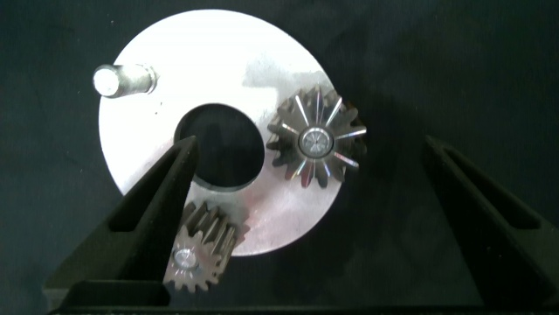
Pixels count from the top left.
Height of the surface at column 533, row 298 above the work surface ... 0.092 m
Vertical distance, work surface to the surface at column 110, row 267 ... 0.101 m
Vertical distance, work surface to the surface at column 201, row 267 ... 0.035 m
